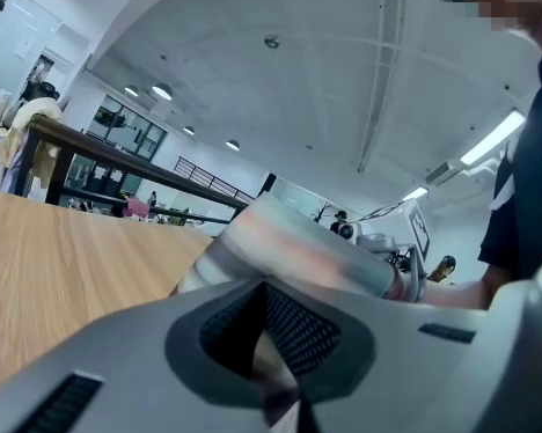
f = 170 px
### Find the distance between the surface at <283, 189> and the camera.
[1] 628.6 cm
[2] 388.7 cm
1

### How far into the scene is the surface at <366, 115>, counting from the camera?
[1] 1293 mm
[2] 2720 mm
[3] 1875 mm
2

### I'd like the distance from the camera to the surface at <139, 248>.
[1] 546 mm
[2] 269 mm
1

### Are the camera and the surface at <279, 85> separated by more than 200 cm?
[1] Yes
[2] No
1

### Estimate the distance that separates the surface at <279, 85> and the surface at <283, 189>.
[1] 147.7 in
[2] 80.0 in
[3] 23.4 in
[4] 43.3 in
1

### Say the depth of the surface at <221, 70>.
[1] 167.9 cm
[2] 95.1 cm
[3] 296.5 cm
3

